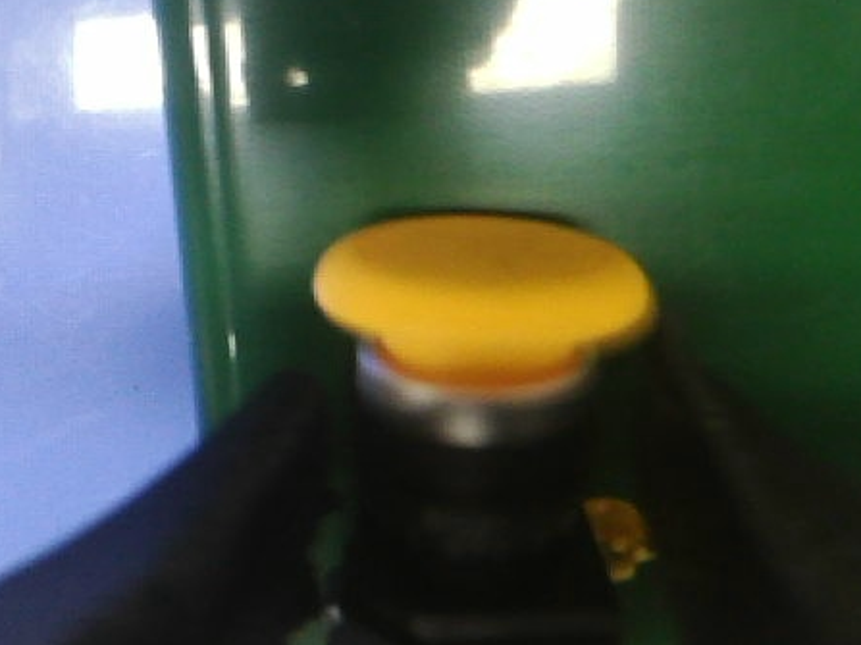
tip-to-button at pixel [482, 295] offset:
0.00 meters to the right, 0.03 meters up, 0.01 meters back
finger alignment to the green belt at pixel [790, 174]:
0.04 meters to the right, 0.03 meters up
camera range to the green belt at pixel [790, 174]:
0.12 meters
